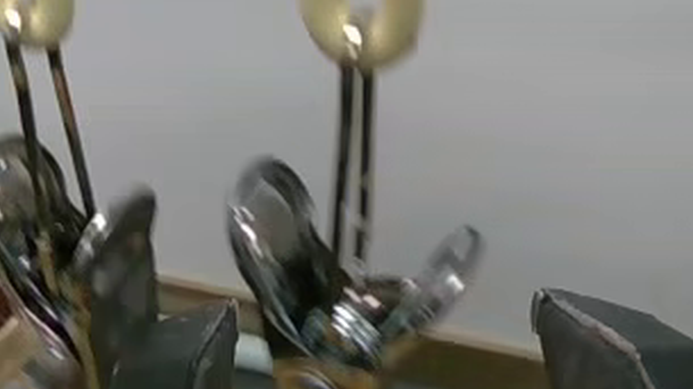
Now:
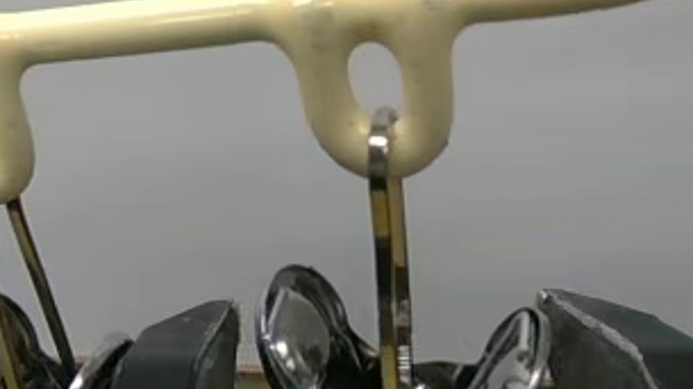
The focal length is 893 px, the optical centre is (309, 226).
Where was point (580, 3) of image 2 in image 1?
moved
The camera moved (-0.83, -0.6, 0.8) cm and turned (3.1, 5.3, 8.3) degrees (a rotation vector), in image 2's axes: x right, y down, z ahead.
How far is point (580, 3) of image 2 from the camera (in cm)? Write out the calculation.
Same point in image 1: it moved, so can't triangulate
Depth ≈ 9.5 cm
